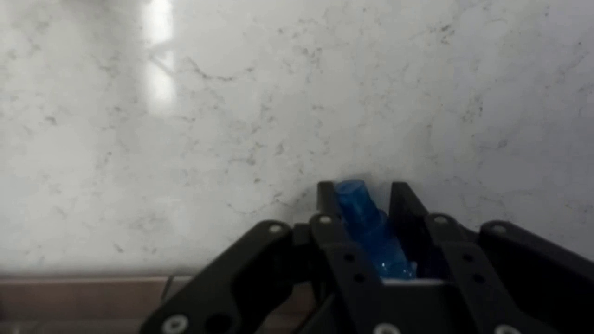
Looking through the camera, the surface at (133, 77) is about 14 centimetres away.
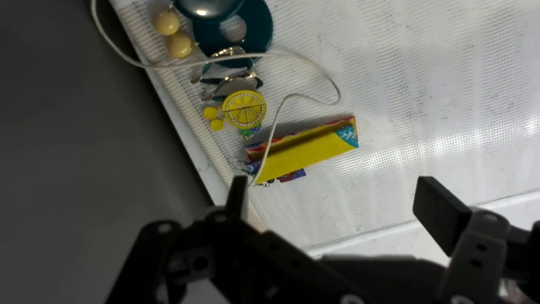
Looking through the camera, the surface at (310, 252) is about 35 centimetres away.
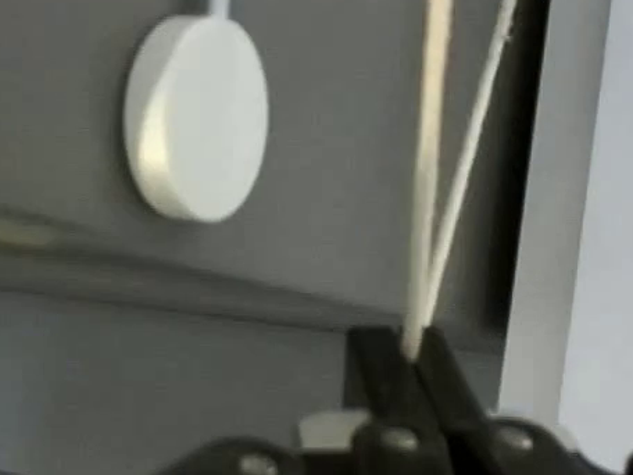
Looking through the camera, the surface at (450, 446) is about 13 centimetres away.
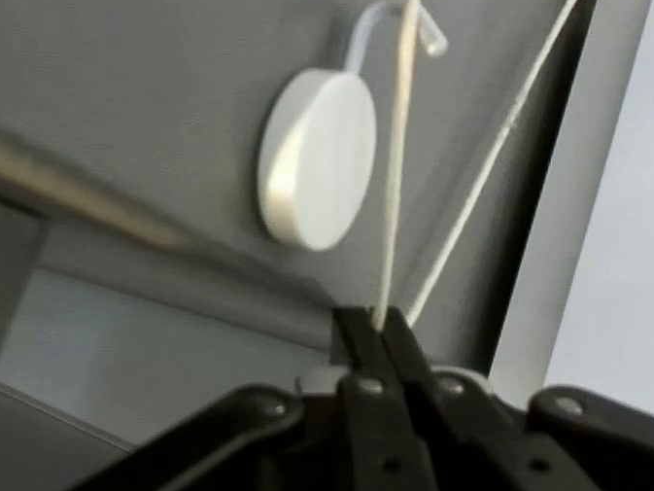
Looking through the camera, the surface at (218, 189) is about 12 centimetres away.
